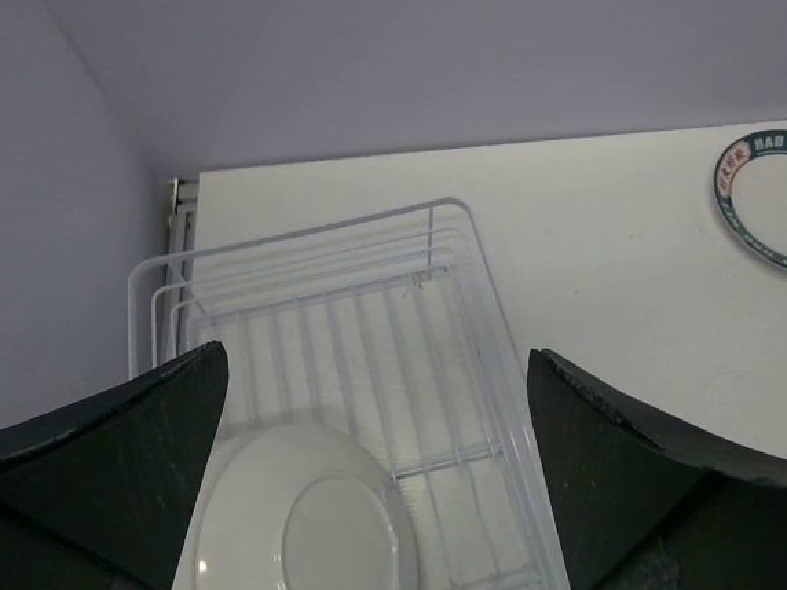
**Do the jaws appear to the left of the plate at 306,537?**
no

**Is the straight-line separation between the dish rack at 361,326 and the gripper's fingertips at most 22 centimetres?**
no

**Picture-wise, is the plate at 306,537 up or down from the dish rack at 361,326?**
down

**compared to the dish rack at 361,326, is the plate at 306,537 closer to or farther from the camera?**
closer

